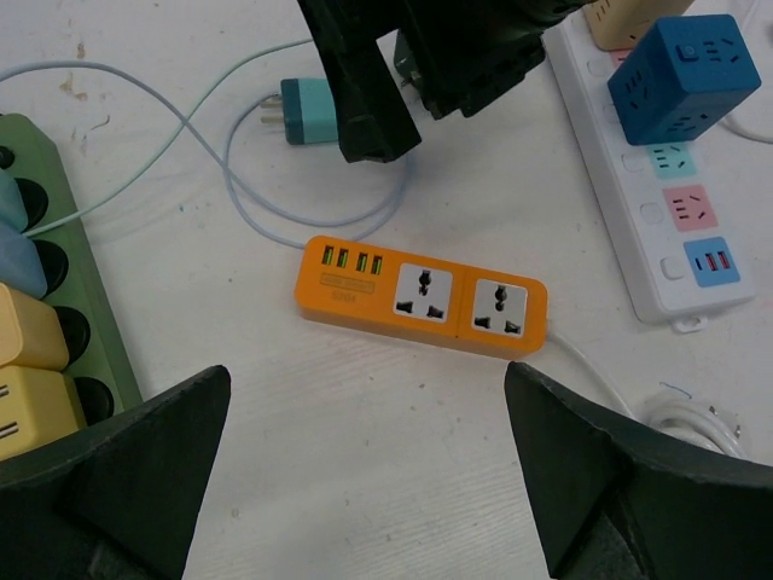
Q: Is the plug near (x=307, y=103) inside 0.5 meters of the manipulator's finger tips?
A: yep
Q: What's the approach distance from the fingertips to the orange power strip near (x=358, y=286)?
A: 4.5 inches
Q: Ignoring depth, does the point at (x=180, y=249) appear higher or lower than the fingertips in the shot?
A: higher
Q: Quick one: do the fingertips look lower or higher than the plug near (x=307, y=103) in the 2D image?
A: lower
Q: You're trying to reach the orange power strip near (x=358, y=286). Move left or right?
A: left
